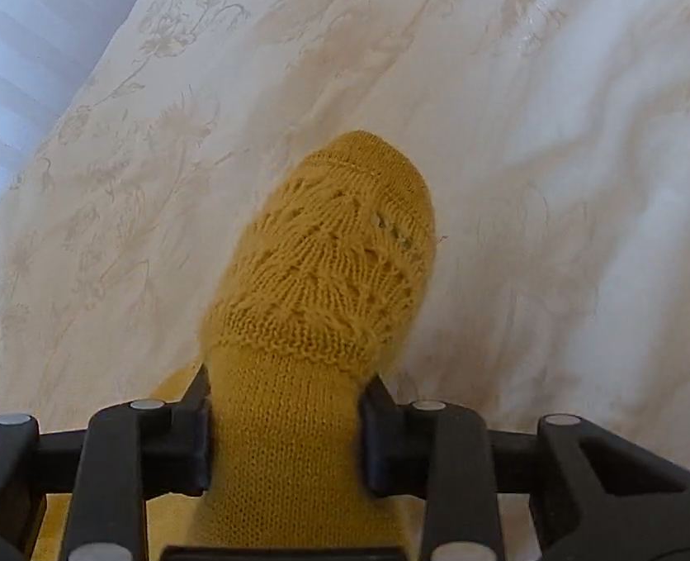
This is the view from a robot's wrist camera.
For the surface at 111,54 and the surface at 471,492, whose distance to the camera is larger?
The surface at 111,54.
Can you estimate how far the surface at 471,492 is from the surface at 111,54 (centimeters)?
73.3 centimeters.
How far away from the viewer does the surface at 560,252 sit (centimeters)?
22.1 centimeters.
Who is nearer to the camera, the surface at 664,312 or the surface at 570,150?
The surface at 664,312.
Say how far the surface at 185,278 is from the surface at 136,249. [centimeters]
8.3 centimeters.
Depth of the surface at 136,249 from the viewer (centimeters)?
43.8 centimeters.
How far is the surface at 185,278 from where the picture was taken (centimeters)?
37.9 centimeters.
